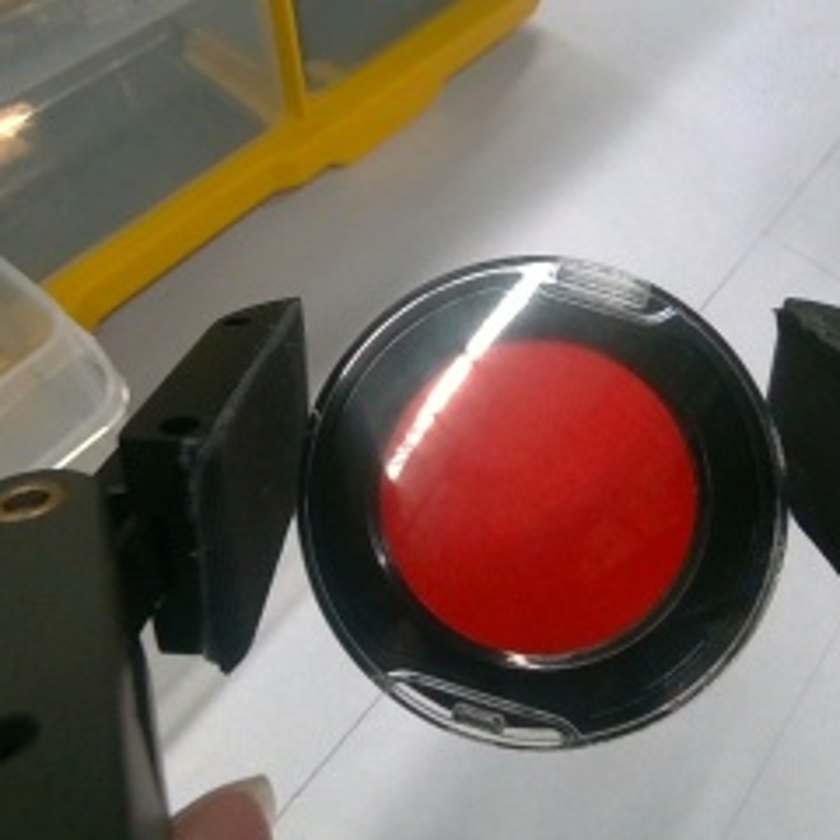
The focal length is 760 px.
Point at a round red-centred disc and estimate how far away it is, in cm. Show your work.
Position in the image: (537, 474)
Opposite edges: (383, 498), (694, 498)
Size in the image = 694 - 383 = 311 px
Physical size ~ 3.5 cm
Depth = focal length * physical size / size in the image = 760 * 3.5 / 311 = 8.6 cm
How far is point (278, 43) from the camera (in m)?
0.240
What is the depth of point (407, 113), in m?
0.304
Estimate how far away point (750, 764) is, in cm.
20.6
